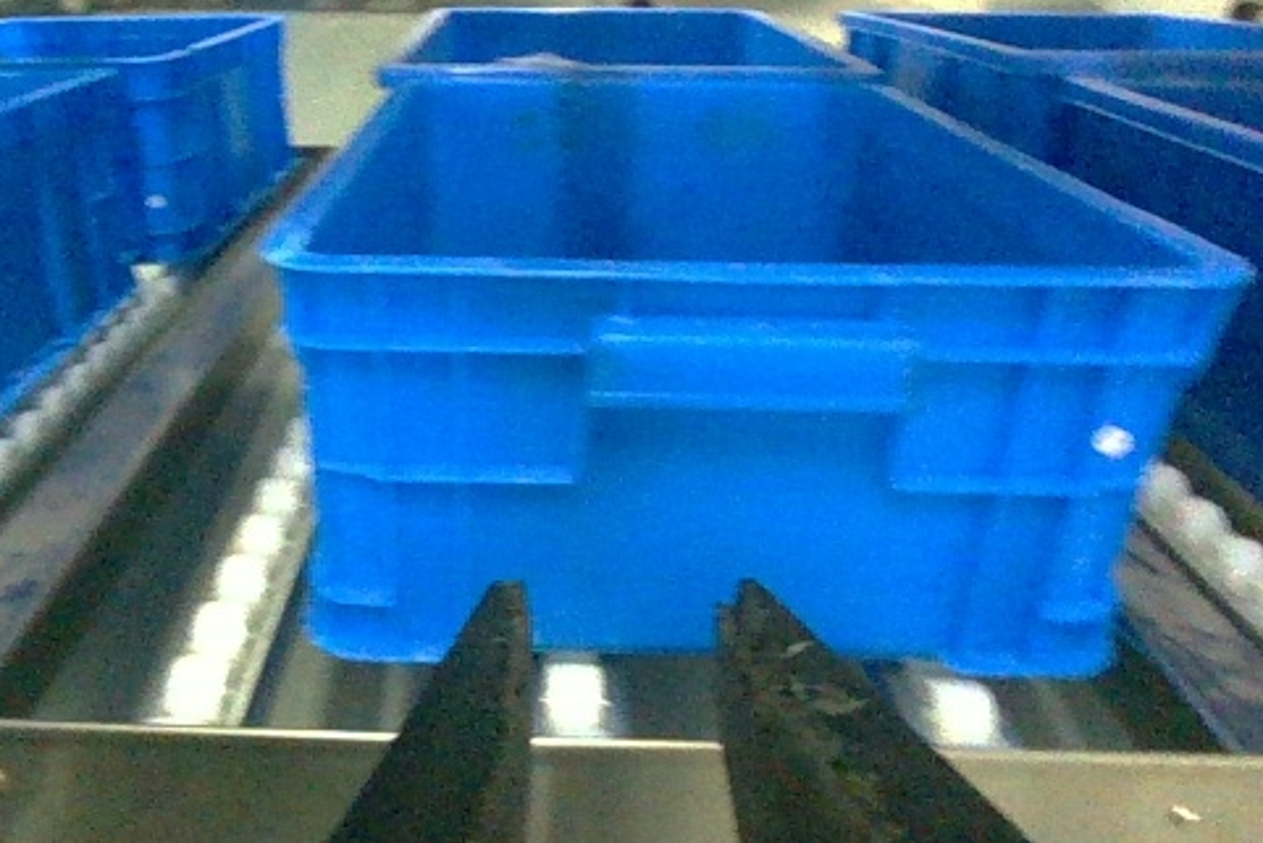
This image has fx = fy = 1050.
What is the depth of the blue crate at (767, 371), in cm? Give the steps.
Real size: about 29.6 cm
Opposite edges: (300, 360), (1185, 382)
Size in the image = sqrt((1185 - 300)^2 + (382 - 360)^2) = 885 px
Depth = focal length * real size / size in the image = 1050 * 29.6 / 885 = 35.1 cm
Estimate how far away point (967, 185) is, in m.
0.54
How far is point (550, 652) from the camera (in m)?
0.42
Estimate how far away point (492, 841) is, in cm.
7.1
